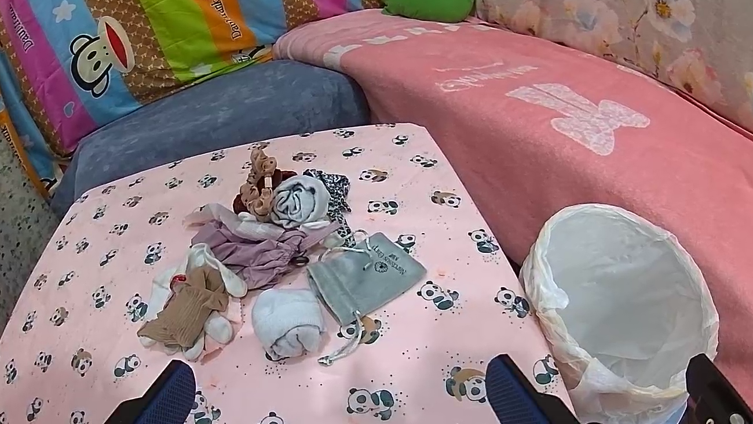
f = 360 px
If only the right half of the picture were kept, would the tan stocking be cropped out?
Yes.

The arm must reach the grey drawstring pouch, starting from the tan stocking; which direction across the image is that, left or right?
Right.

